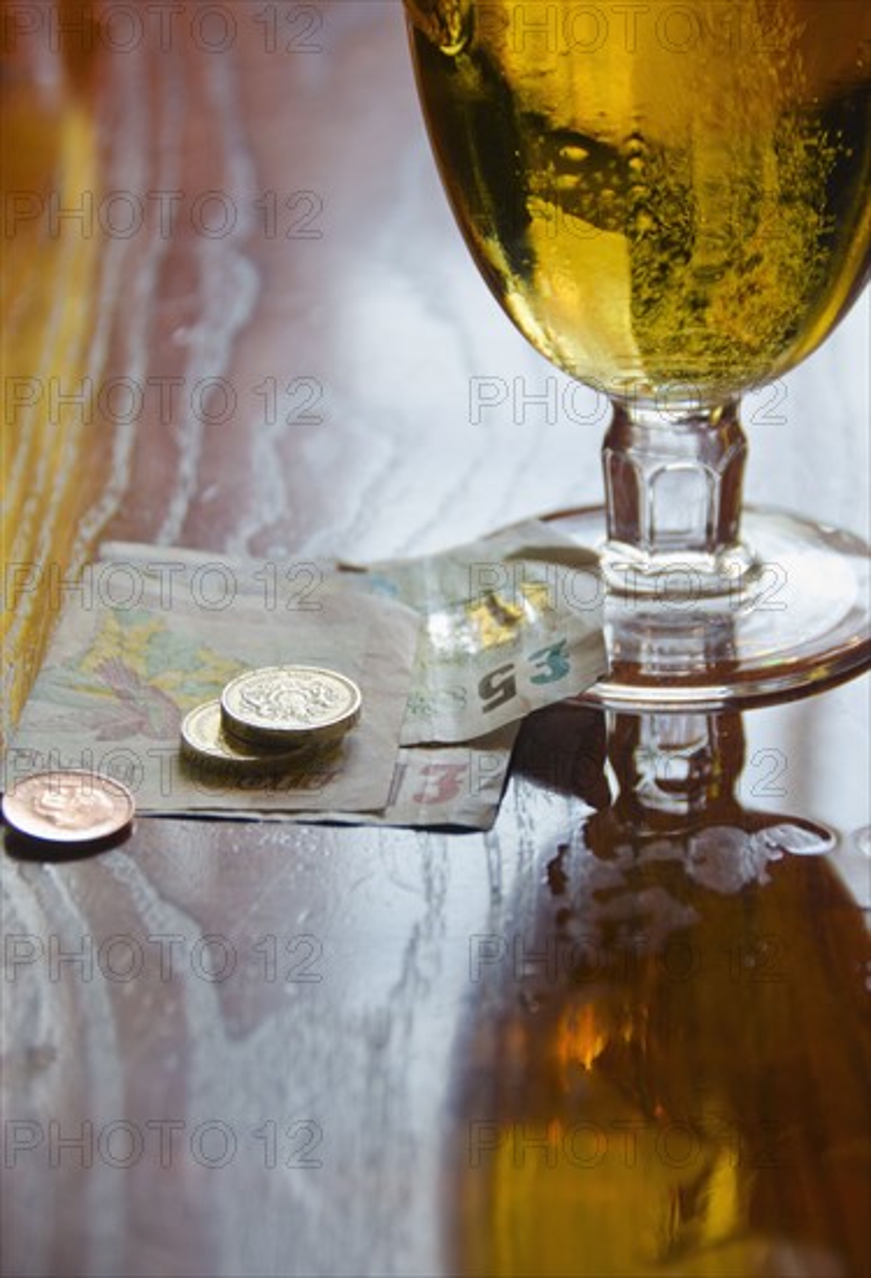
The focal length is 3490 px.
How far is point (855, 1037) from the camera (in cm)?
47.9
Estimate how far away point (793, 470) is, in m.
0.65
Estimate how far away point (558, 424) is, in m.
0.68
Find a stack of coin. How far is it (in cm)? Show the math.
Pixel: (272, 719)
Edge pixels: (182, 744), (358, 695)
Apparent size = sqrt((358 - 182)**2 + (744 - 695)**2) = 183 px
Actual size ~ 2.9 cm
Distance = focal length * actual size / apparent size = 3490 * 2.9 / 183 = 55.3 cm
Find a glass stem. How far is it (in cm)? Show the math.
Pixel: (674, 500)
Edge pixels: (674, 410), (674, 593)
Apparent size = 593 - 410 = 183 px
Actual size ~ 3.1 cm
Distance = focal length * actual size / apparent size = 3490 * 3.1 / 183 = 59.1 cm
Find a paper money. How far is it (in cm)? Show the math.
Pixel: (498, 628)
Edge pixels: (402, 723), (595, 556)
Apparent size = sqrt((595 - 402)**2 + (723 - 556)**2) = 255 px
Actual size ~ 4.3 cm
Distance = focal length * actual size / apparent size = 3490 * 4.3 / 255 = 58.9 cm
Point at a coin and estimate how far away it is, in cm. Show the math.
Pixel: (228, 747)
Edge pixels: (182, 728), (296, 765)
Apparent size = sqrt((296 - 182)**2 + (765 - 728)**2) = 120 px
Actual size ~ 1.9 cm
Distance = focal length * actual size / apparent size = 3490 * 1.9 / 120 = 55.3 cm
